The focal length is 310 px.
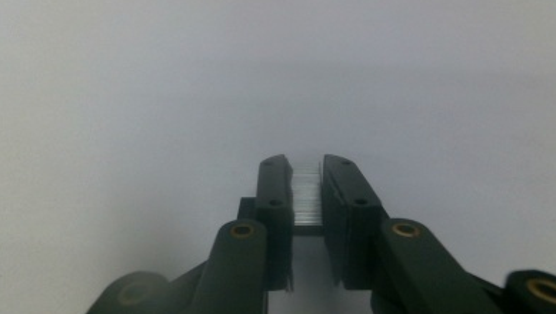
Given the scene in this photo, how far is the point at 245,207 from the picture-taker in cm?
8.1

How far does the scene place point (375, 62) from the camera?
14.5cm

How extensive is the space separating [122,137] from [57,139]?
0.088 ft

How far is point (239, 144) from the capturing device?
0.124 meters

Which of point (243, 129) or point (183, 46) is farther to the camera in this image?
point (183, 46)

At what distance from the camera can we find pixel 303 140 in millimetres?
124

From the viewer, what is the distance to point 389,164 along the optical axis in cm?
11.8

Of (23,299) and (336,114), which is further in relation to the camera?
(336,114)

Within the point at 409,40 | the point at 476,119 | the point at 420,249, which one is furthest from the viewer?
the point at 409,40

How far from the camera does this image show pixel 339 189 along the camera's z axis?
0.079 m

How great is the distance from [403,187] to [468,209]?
2.3 centimetres

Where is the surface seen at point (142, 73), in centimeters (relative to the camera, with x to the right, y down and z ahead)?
(-6.3, -3.9, 14.4)

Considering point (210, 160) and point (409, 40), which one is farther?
point (409, 40)

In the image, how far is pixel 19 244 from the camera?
105 millimetres

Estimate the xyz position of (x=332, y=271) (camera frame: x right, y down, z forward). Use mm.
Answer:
(17, 37, 99)

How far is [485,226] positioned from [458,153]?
0.096 feet

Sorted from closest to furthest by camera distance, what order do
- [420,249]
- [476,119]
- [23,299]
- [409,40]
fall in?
[420,249], [23,299], [476,119], [409,40]

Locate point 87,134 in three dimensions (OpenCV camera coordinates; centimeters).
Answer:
(-7.8, -0.9, 12.7)

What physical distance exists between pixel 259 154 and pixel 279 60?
52mm

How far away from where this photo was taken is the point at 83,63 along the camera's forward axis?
0.148 m

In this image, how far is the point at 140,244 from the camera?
10.5cm

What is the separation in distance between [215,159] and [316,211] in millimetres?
50

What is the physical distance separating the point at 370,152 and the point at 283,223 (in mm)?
63
